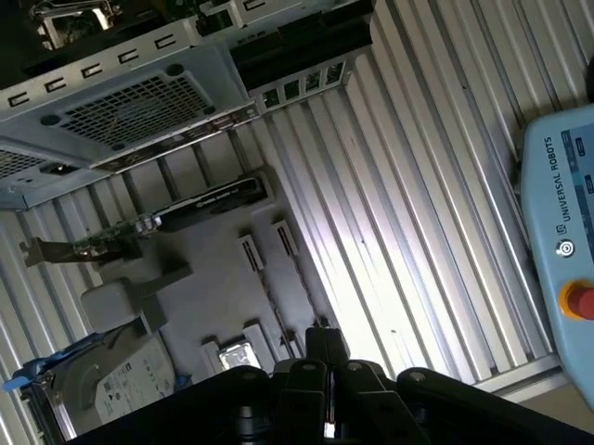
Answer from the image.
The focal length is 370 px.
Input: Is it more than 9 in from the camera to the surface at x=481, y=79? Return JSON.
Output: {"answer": true}
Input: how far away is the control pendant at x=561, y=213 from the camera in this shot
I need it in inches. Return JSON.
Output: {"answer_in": 13.0}
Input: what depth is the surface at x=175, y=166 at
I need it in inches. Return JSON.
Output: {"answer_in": 14.5}
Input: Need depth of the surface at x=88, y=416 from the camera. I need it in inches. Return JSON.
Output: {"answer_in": 9.6}
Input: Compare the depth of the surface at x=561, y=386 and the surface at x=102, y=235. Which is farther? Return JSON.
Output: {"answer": "surface at x=561, y=386"}
